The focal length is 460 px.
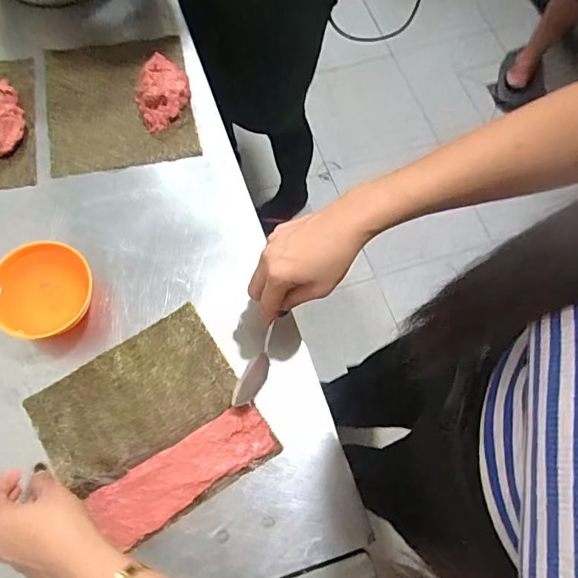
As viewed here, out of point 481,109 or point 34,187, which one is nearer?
point 34,187

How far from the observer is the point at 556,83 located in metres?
1.616

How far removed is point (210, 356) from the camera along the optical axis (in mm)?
485

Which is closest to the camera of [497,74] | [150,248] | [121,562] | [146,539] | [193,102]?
[121,562]

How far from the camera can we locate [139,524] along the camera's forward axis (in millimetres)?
410

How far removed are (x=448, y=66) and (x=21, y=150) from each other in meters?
1.631

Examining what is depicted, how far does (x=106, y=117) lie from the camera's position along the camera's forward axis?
1.920 feet

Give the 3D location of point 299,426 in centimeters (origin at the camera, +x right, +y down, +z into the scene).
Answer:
(0.8, 14.0, 46.4)

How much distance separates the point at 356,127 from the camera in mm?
1809

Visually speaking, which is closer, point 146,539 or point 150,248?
point 146,539

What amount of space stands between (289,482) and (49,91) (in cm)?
56.4

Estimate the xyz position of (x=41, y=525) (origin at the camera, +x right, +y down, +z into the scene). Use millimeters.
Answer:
(-187, 179, 321)

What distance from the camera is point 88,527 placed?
322 mm

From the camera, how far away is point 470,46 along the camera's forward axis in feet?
5.785

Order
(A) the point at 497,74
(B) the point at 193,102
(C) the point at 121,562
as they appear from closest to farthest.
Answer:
(C) the point at 121,562 < (B) the point at 193,102 < (A) the point at 497,74

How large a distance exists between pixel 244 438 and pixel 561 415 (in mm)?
303

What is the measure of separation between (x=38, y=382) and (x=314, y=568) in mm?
333

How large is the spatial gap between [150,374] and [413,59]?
164.6cm

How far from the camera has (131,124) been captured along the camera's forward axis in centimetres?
58.4

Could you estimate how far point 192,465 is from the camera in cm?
43.2

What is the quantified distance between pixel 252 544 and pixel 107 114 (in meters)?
0.533

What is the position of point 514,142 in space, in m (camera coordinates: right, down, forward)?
(0.164, -0.107, 0.369)

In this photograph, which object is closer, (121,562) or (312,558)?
(121,562)
